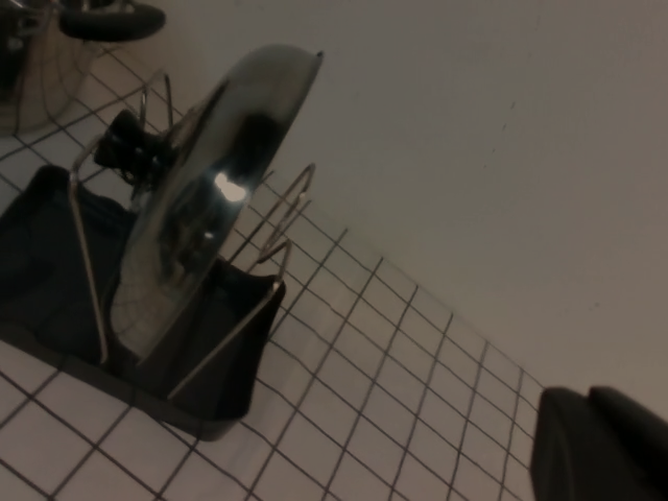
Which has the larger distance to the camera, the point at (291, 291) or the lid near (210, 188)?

point at (291, 291)

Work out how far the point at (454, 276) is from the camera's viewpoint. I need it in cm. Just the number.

65.8

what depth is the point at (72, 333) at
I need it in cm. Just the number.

43.3

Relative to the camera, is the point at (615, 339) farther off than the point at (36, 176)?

yes

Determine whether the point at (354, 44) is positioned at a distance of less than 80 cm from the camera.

yes

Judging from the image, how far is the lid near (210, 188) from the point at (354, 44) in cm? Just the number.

30.9

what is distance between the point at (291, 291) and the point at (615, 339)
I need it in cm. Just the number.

32.7

